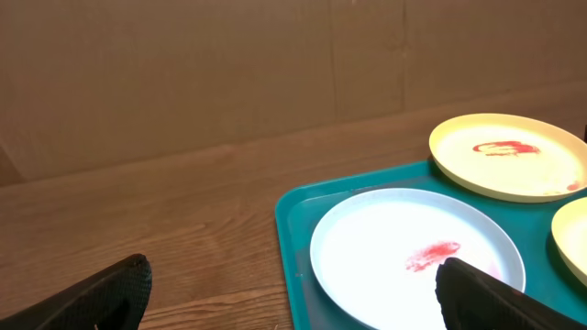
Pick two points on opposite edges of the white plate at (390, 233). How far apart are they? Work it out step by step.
Actual size ~ 18.1 cm
Opposite edges: (311, 259), (521, 259)
Size in pixels = 521 - 311 = 210 px
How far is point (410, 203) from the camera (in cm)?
34.9
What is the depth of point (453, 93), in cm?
63.7
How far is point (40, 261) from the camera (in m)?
0.374
